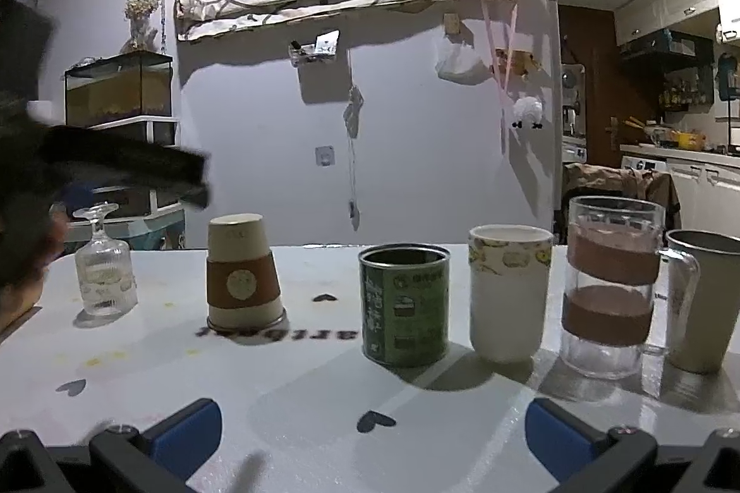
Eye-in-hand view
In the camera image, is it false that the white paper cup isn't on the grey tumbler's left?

yes

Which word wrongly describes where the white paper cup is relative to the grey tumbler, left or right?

right

